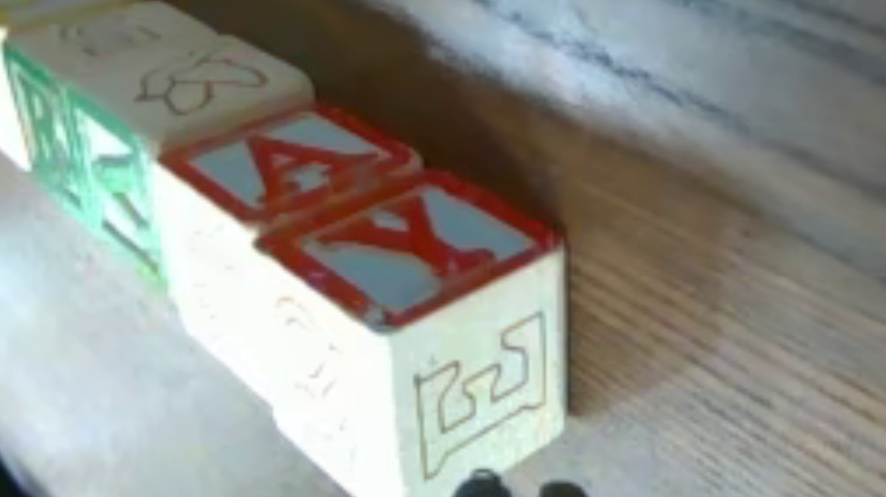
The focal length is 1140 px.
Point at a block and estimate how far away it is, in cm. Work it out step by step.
Position in the image: (421, 274)
Opposite edges: (288, 361), (567, 336)
Size in the image = √((567 − 288)² + (361 − 336)²) = 280 px
Actual size ≈ 3.7 cm
Distance = focal length × actual size / size in the image = 1140 × 3.7 / 280 = 15.1 cm
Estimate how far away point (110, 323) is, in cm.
32.3
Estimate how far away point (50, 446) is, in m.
0.441
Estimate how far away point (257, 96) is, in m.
0.182
